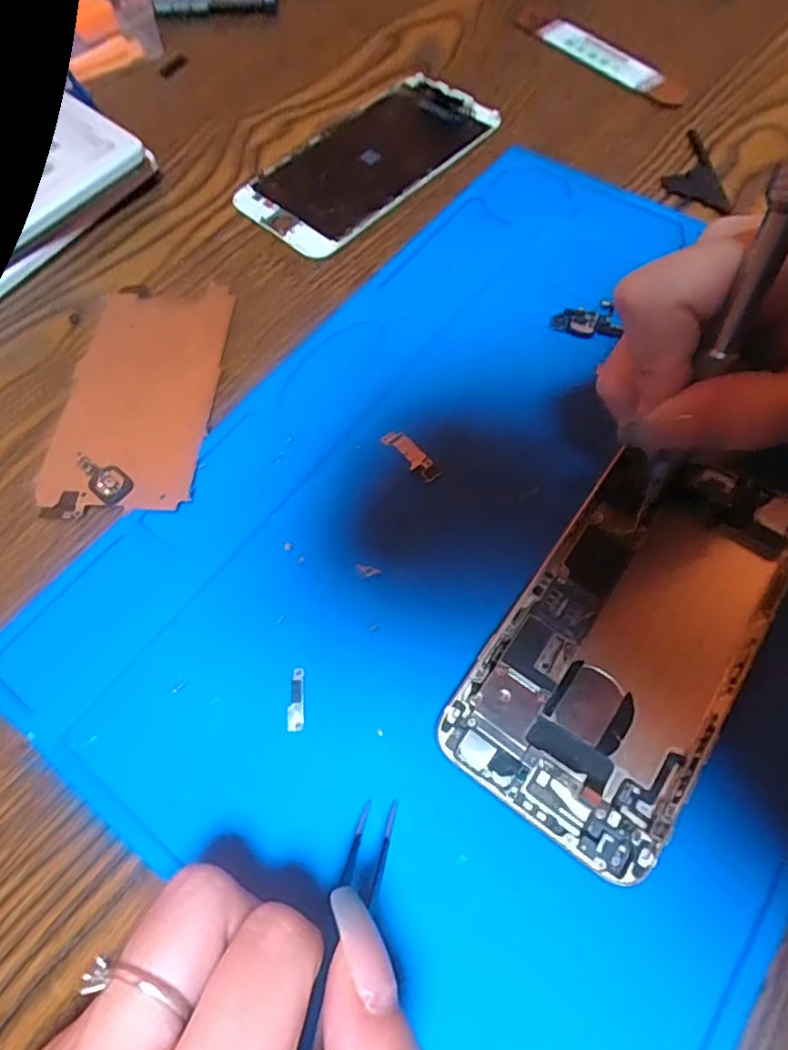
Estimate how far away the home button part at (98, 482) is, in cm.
21.0
